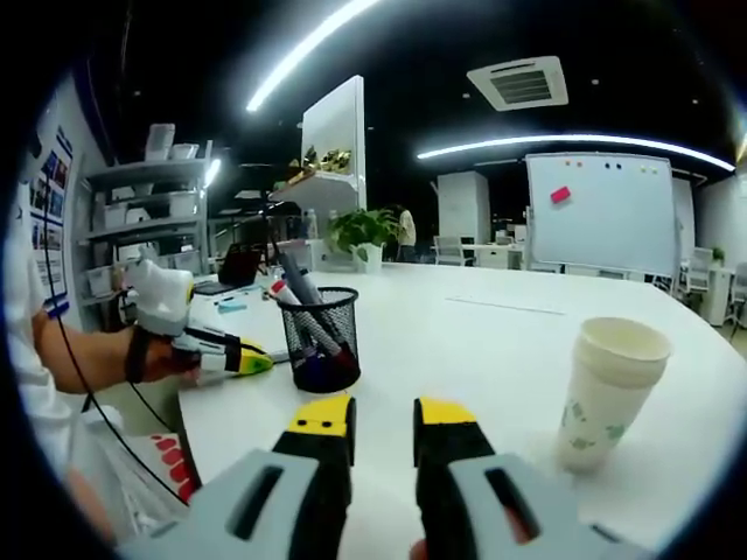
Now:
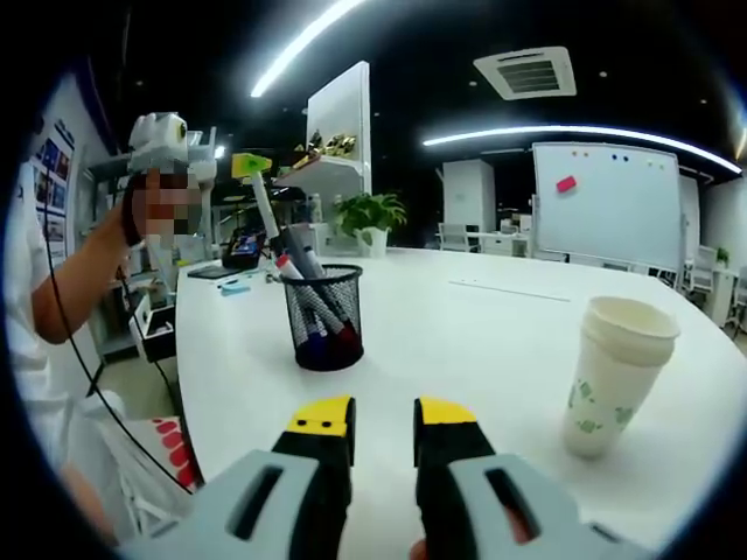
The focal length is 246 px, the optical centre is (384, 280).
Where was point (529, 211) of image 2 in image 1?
[523, 223]
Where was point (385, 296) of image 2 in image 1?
[381, 315]
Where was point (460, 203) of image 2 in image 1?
[455, 215]
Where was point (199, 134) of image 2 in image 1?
[195, 147]
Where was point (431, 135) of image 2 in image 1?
[425, 148]
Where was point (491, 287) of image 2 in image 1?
[487, 303]
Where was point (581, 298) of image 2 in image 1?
[576, 312]
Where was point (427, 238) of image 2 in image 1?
[423, 251]
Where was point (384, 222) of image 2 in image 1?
[379, 237]
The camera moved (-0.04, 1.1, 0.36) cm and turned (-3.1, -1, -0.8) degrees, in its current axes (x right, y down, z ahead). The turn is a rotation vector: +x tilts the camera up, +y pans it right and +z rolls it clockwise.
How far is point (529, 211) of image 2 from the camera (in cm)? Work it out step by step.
Same point in image 1: (523, 223)
Lens distortion: too large to triangulate
Depth ≈ 506.2 cm
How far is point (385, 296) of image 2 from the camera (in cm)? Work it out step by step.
Same point in image 1: (381, 315)
Lens distortion: small
Corrected for the turn = (381, 315) rotated by (3.1, 1, 0.8) degrees = (385, 301)
Parallax in y = 301 - 296 = 5 px, too small to triangulate
Depth ≈ 50.6 cm
